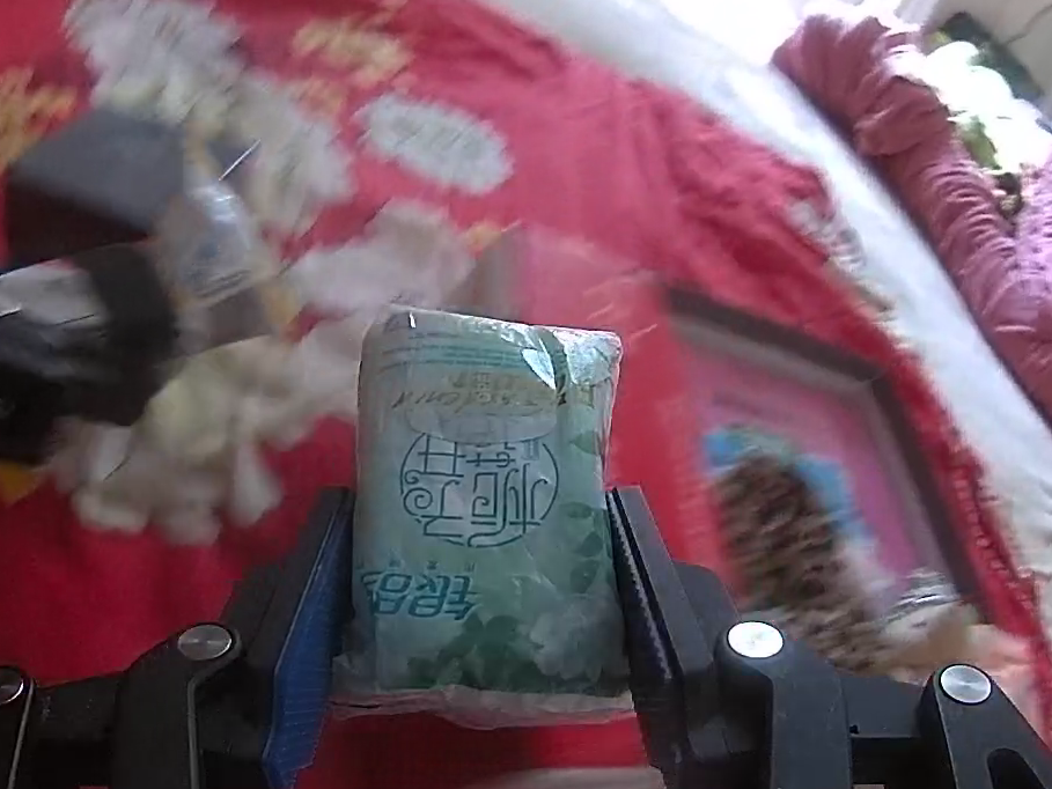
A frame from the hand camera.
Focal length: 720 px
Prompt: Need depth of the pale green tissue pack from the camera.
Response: ~0.098 m.

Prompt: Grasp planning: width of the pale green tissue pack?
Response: ~0.039 m.

